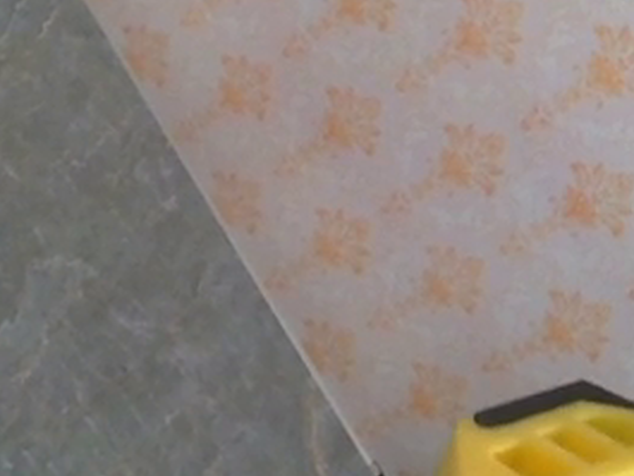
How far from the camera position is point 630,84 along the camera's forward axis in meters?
0.630

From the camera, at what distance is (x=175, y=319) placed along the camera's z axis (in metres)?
0.591

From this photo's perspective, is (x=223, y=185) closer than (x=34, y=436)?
No

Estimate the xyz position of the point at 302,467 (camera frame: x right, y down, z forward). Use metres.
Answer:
(-0.010, 0.150, 0.618)

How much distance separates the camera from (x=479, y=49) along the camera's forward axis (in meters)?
0.664

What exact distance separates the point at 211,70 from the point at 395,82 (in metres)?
0.155

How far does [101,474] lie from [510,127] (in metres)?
0.369

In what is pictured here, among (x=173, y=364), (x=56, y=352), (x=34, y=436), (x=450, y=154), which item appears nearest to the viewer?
(x=34, y=436)

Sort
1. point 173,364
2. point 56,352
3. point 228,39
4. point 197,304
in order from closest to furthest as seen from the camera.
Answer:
point 56,352 → point 173,364 → point 197,304 → point 228,39

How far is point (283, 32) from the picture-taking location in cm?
72.1

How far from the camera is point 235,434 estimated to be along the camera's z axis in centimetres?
58.1

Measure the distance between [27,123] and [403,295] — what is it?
312 millimetres

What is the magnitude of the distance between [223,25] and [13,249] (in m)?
0.303

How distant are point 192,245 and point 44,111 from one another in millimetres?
134

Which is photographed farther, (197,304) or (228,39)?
(228,39)

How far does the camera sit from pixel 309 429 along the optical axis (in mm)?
645

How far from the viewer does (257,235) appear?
767mm

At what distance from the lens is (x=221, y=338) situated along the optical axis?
0.618 metres

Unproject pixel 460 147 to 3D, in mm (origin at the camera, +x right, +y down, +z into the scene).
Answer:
(104, -66, 686)

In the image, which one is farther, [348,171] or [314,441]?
[348,171]

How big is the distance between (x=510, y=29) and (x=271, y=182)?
22.1 centimetres

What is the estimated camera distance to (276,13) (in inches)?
28.32

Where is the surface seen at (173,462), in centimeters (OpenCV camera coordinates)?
(-8.1, 12.6, 52.6)
